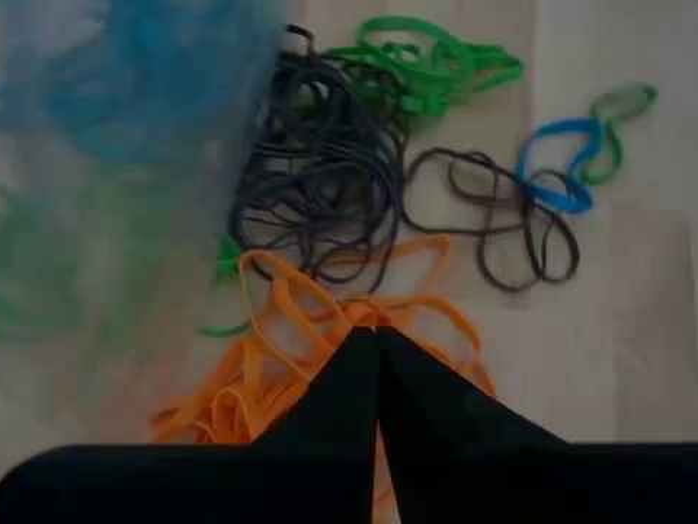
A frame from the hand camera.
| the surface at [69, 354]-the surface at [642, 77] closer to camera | surface at [69, 354] |
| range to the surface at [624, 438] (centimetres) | 21 |
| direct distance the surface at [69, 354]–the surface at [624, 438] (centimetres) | 24 |
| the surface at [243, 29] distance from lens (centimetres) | 23 |
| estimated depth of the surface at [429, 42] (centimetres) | 25 |
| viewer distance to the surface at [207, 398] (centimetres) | 18 |
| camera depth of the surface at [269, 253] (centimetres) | 20 |
